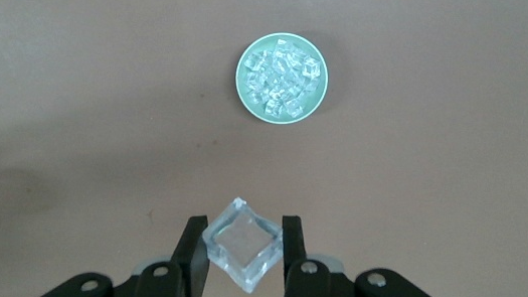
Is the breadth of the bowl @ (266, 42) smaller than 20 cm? yes
